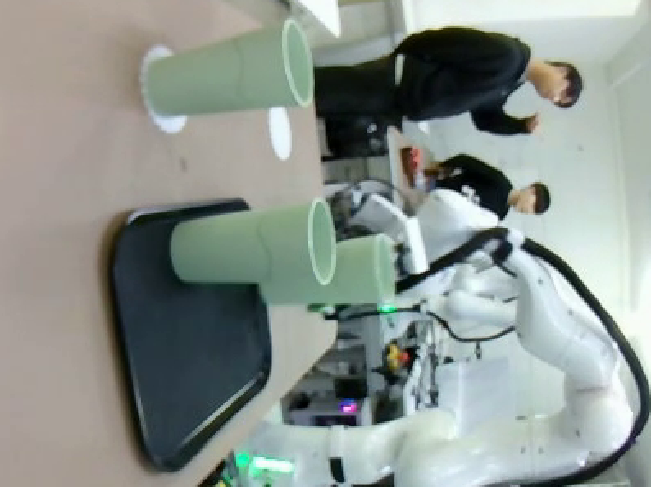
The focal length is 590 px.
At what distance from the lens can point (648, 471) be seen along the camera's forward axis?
4430 millimetres

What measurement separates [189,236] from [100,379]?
0.18 m

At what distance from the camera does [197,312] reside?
0.67 meters

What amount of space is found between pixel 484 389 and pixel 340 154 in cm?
151.5

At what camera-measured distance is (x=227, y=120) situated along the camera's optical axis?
0.79m

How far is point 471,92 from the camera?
256.8cm

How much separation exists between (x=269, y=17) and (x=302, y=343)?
3.01 metres

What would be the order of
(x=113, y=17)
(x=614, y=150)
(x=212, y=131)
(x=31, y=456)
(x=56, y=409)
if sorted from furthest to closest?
(x=614, y=150), (x=212, y=131), (x=113, y=17), (x=56, y=409), (x=31, y=456)

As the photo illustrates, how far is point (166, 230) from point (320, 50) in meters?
3.65

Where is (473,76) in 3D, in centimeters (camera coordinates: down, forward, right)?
(-74.6, 253.0, 65.1)

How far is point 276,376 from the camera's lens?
34.77 inches

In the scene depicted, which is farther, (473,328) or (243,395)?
(473,328)

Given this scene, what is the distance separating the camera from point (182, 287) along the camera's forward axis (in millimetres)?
638

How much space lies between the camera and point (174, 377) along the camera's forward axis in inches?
23.64

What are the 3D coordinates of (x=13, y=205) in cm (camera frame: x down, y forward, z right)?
(-3.2, 40.5, -23.1)

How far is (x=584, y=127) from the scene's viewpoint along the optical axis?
5.00 metres

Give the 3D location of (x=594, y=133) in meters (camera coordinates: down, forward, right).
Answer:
(-1.028, 4.980, 2.418)

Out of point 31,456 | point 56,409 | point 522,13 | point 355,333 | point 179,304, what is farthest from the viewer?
point 522,13

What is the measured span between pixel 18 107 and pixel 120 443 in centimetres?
30.6

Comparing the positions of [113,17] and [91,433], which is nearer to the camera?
[91,433]

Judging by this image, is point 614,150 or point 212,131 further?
point 614,150

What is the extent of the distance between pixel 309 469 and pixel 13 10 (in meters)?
0.91

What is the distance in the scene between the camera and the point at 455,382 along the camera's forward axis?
8.585 feet
